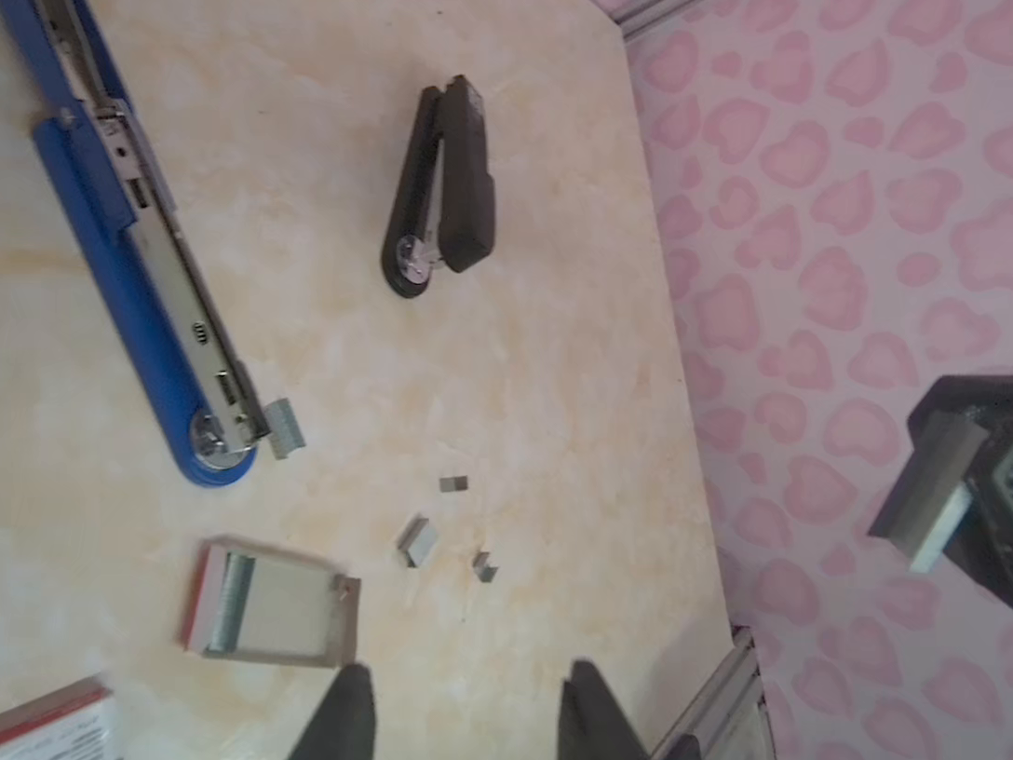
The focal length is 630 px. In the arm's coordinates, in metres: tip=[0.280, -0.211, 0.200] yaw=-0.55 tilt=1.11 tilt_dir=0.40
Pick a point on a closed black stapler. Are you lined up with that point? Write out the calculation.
Closed black stapler: at (445, 188)
Going straight down, the gripper lands at: (15, 639)
Offset right in the image ≈ 0.164 m
Offset up in the image ≈ 0.226 m
Image right, in the arm's axes = (cos(yaw), sin(yaw)) = (cos(-0.55), sin(-0.55)) = (0.853, -0.523)
Image up, in the arm's axes = (-sin(yaw), cos(yaw)) = (0.523, 0.853)
Move = offset right × image right + offset up × image up = 0.164 × (0.853, -0.523) + 0.226 × (0.523, 0.853) = (0.258, 0.107) m
New position = tip + move = (0.280, -0.211) + (0.258, 0.107) = (0.538, -0.104) m
Length of the move = √(0.258² + 0.107²) = 0.279 m
Lined up (within 0.02 m)? 0.279 ≥ 0.02, so no
